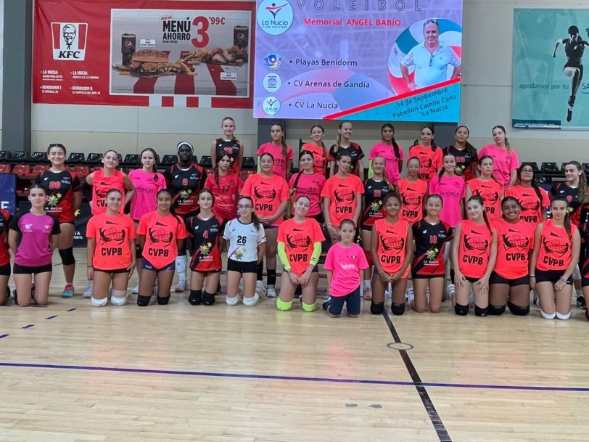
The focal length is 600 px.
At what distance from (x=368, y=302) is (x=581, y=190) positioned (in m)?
2.55

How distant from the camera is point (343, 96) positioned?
10.2m

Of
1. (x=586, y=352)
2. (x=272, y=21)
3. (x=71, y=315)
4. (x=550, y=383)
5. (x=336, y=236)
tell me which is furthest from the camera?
(x=272, y=21)

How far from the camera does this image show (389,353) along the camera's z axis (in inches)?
160

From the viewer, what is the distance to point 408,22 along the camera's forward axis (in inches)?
394

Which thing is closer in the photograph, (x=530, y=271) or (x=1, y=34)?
(x=530, y=271)

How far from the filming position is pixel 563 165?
1028 cm

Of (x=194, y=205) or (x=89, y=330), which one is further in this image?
(x=194, y=205)

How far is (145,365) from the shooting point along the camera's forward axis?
146 inches

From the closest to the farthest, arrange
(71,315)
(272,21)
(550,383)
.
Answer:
1. (550,383)
2. (71,315)
3. (272,21)

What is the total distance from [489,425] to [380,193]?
374cm

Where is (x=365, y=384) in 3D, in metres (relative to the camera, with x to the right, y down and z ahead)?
(0.41, 0.93, 3.38)

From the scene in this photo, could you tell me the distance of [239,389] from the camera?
327 cm

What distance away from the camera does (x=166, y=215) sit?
5.96 metres

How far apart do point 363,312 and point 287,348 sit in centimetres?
154

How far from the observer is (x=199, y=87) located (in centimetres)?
1091

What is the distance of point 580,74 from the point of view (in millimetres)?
10148

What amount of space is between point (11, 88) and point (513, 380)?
10.5 metres

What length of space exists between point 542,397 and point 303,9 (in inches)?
330

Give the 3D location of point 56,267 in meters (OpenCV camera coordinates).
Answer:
(-3.22, 0.63, 8.21)

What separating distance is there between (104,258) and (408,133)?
641 cm

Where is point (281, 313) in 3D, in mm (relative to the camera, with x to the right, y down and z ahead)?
(-113, 835, 5386)

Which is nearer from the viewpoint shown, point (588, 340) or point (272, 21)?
point (588, 340)
